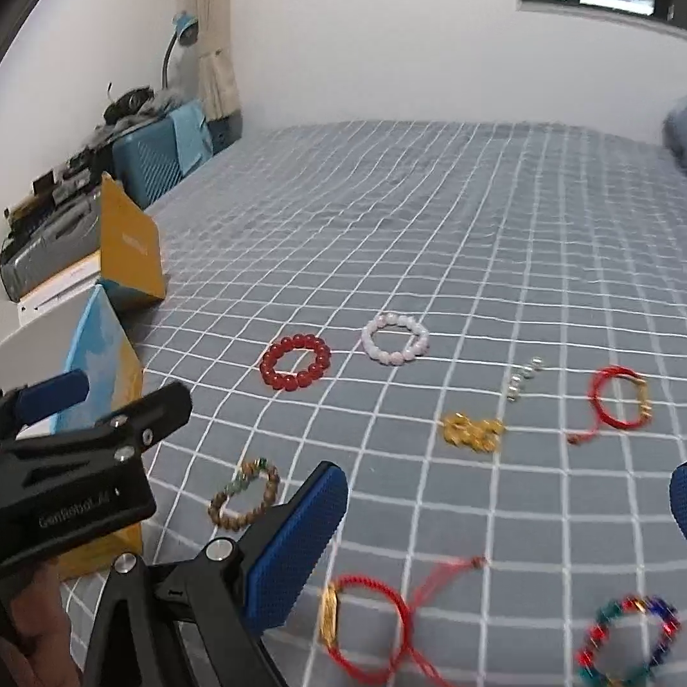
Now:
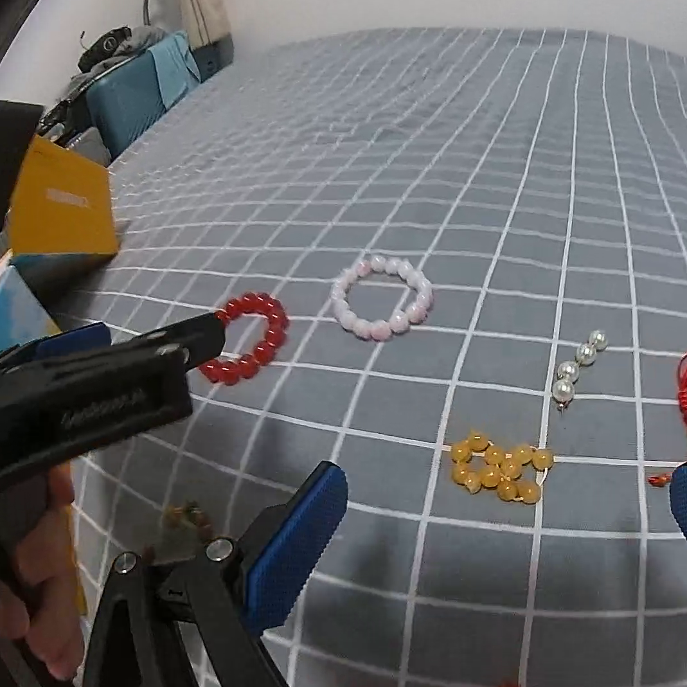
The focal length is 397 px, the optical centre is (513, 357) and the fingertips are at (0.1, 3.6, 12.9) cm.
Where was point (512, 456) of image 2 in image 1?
[480, 426]
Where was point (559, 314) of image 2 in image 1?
[512, 349]
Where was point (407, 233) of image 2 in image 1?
[409, 300]
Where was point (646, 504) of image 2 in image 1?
[566, 454]
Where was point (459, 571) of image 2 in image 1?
[446, 488]
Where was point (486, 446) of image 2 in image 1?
[464, 421]
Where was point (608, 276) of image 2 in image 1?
[549, 325]
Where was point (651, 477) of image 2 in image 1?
[569, 438]
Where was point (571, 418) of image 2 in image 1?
[518, 406]
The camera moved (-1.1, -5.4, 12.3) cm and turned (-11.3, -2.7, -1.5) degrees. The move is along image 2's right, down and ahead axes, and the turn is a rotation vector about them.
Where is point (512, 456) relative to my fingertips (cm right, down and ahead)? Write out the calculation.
In image 1: (480, 426)
Lens distortion: small
Corrected for the turn = (480, 426) rotated by (11.3, 2.7, 1.5) degrees = (498, 346)
Parallax in y = 346 − 456 = -110 px
Pixels from centre = 346 − 357 = -11 px
Depth = (focal length × move down − pixels from centre × move ahead) ÷ parallax = (397 × (-5.4) − (-11) × 12.3) ÷ (-110) = (-2143.8 − (-135.3)) ÷ (-110) = -2008.5 ÷ (-110) = 18.3 cm
Right of the camera = (x − centre x) × depth ÷ focal length = (512 − 513) × 18.3 ÷ 397 = 0.0 cm
Down from the camera = (y − centre y) × depth ÷ focal length = (456 − 357) × 18.3 ÷ 397 = 4.6 cm
Offset = (right, down, depth) − fingertips = (0.0, 4.6, 18.3) − (0.1, 3.6, 12.9) = (-0.1, 1.0, 5.4) cm
Would the fingertips close on that exact spot? no
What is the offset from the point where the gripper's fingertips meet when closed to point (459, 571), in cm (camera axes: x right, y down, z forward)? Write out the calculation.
In image 1: (446, 488)
Lens distortion: too large to triangulate
Depth ≈ 15.0 cm
Right of the camera ≈ -2.3 cm
Down from the camera ≈ 9.1 cm
Offset = (right, down, depth) − fingertips = (-2.3, 9.1, 15.0) − (0.1, 3.6, 12.9) = (-2.4, 5.5, 2.1) cm
Would the fingertips close on that exact spot? no
